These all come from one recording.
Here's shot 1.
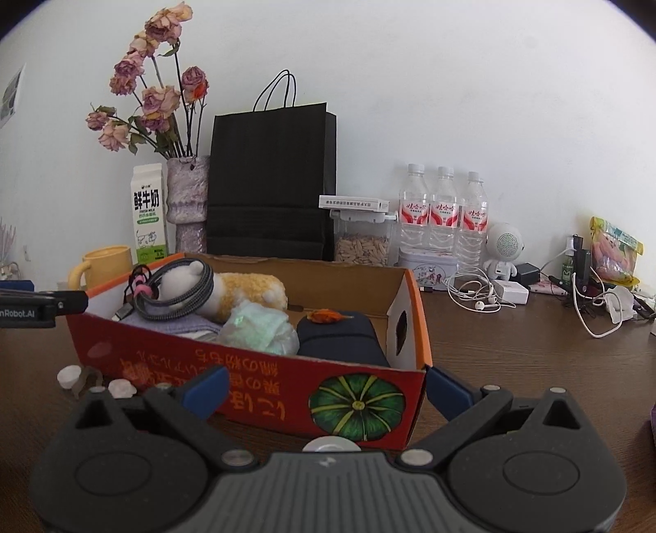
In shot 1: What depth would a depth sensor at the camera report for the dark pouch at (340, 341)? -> about 24.1 cm
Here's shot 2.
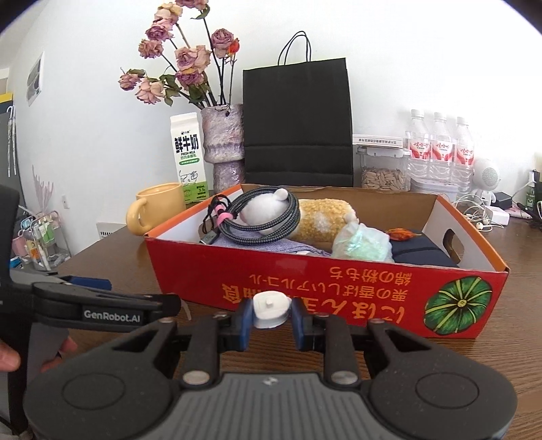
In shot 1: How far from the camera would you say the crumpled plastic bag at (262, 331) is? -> about 21.2 cm
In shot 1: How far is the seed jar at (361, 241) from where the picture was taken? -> about 53.7 cm
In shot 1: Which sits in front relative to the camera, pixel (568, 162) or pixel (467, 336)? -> pixel (467, 336)
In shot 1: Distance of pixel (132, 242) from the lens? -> about 78.4 cm
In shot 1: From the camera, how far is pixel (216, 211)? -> about 58.5 cm
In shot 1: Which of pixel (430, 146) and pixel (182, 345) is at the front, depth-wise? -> pixel (182, 345)
